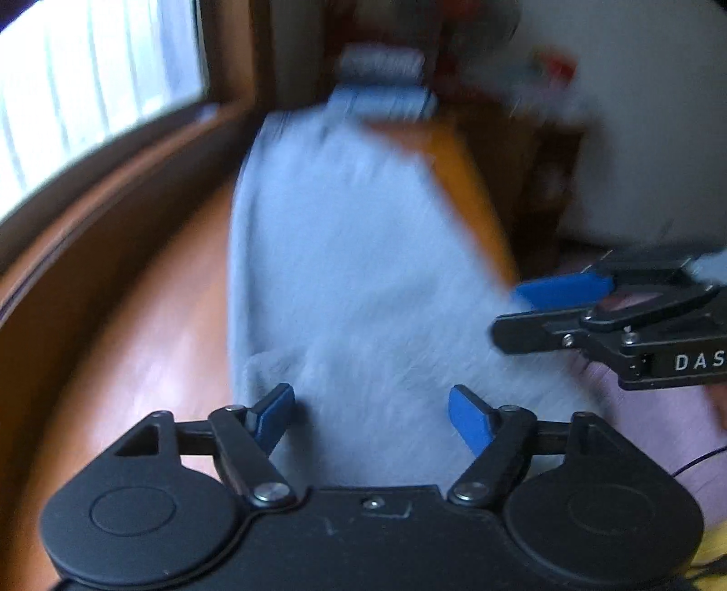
lens-to-spot at (216, 295) distance: 0.30 m
more distant: the counter seen at (136, 341) or the spot at (328, 42): the spot at (328, 42)
the spot at (229, 230) z distance from camera: 0.38 m
closer: the spot at (418, 24) or the spot at (321, 198): the spot at (321, 198)
